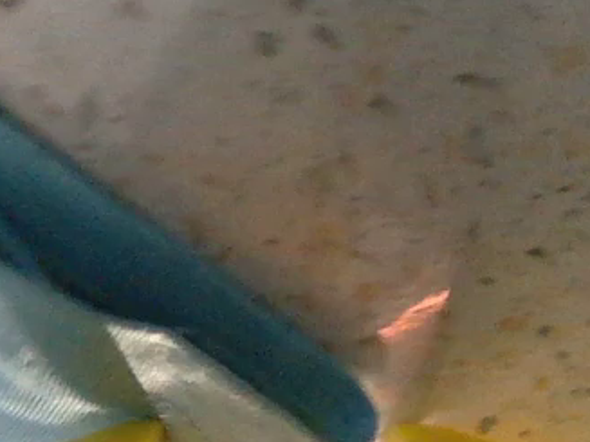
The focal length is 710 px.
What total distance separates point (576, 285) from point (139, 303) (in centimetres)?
4.8

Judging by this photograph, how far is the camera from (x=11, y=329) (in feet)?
0.284

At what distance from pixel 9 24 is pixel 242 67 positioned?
0.023 m

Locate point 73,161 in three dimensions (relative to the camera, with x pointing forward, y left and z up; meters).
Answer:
(0.075, 0.024, 0.006)

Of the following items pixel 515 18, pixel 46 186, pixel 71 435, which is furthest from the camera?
pixel 71 435

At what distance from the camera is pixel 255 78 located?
65 millimetres

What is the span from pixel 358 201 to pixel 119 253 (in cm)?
2.8

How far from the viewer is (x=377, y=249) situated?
0.242ft

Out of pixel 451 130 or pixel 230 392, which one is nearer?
pixel 451 130

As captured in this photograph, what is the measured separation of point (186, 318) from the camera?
83mm

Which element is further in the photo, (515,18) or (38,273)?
(38,273)

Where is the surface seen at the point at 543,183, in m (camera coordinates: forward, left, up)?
(0.065, -0.023, 0.004)

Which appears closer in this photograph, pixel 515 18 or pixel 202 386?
pixel 515 18

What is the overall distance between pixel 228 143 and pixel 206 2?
0.014 metres

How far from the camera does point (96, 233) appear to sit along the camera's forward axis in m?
0.079

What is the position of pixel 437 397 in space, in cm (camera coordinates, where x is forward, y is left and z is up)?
(8.5, -1.7, -2.1)

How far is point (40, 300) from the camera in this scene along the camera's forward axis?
82 mm

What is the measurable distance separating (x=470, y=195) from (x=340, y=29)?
20 mm

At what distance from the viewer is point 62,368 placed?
0.089m

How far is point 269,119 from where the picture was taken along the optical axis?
0.067 meters

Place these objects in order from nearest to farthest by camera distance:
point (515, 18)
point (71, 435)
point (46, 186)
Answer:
1. point (515, 18)
2. point (46, 186)
3. point (71, 435)

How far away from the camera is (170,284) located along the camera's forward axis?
0.266ft
